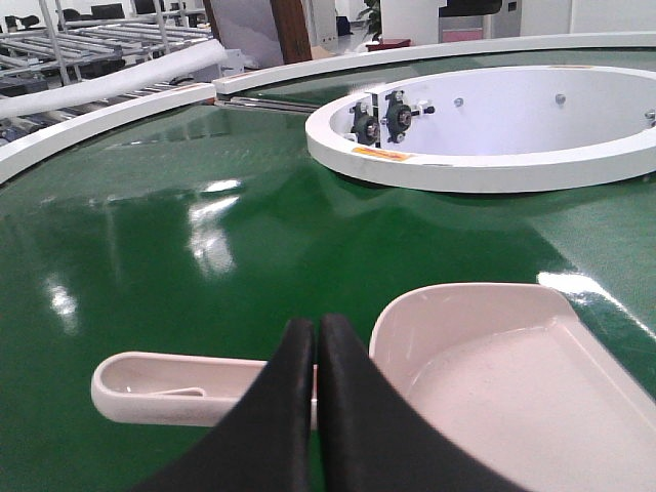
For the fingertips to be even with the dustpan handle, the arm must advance 0.087 meters.
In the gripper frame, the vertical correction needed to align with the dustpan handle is 0.081 meters down.
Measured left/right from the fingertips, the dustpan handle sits 0.063 meters left.
